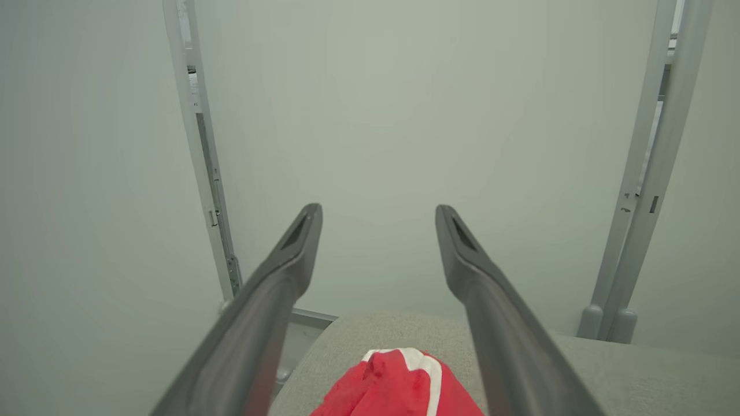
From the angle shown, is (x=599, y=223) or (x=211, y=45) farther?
(x=211, y=45)

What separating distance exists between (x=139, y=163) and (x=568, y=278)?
0.847 m

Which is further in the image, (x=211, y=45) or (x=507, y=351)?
(x=211, y=45)

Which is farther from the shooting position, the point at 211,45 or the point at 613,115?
the point at 211,45

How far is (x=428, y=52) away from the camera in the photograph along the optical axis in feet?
1.819

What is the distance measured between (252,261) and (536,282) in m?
0.758

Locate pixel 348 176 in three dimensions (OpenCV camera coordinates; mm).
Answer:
(-50, -55, 681)

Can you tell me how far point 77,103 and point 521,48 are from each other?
27.95 inches

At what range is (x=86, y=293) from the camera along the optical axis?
1.277 feet

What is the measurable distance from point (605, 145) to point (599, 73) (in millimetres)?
130

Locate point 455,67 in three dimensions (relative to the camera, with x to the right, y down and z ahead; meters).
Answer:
(0.168, -0.258, 0.548)

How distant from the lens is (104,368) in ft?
1.359

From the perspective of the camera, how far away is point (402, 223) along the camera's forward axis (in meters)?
0.675

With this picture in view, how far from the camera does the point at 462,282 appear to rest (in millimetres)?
81

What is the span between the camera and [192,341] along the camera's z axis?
557 millimetres

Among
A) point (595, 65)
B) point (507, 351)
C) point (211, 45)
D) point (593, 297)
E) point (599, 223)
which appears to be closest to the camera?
point (507, 351)

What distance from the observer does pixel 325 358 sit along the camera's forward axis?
354 mm

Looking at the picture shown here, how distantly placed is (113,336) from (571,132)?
86.1cm

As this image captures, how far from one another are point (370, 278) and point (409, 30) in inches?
22.91

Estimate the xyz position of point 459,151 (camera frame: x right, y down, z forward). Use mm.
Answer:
(189, -101, 591)

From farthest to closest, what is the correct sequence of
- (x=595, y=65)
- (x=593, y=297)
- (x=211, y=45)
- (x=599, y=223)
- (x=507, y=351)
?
(x=211, y=45) → (x=593, y=297) → (x=599, y=223) → (x=595, y=65) → (x=507, y=351)

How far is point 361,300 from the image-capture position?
774 millimetres

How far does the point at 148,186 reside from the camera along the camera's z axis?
1.509ft
